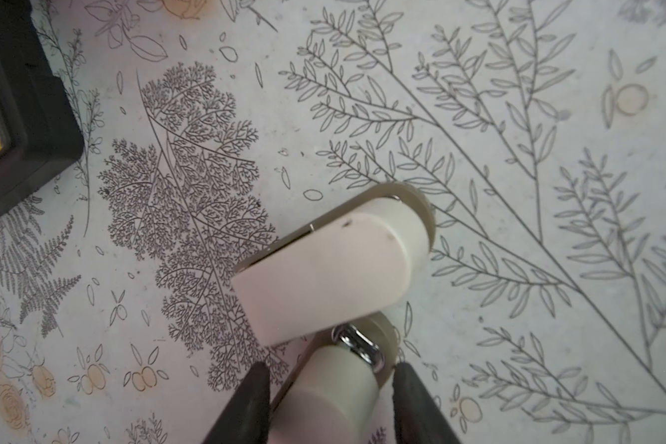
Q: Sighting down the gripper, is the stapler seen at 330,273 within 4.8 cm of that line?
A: yes
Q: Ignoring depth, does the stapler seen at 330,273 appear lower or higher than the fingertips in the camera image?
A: higher
